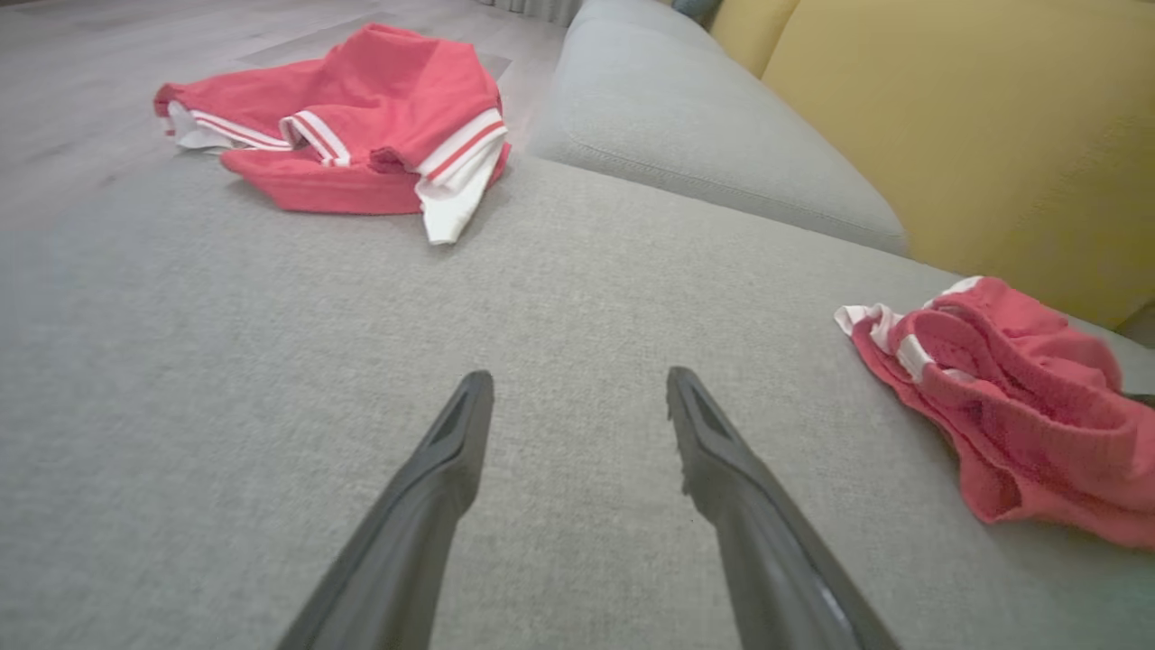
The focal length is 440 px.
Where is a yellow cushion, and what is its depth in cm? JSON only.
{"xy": [980, 97], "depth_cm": 60.2}
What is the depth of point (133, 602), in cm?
11.3
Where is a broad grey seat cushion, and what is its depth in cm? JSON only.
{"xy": [242, 339], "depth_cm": 17.4}
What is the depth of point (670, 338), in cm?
22.7
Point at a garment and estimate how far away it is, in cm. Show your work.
Location: (363, 129)
Endpoints: (192, 84), (506, 156)
Span in pixels = √((506 − 192)² + (156 − 84)²) = 322 px
Real span ≈ 21.9 cm
Distance = focal length × real span / span in pixels = 440 × 21.9 / 322 = 29.9 cm
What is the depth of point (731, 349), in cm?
23.1
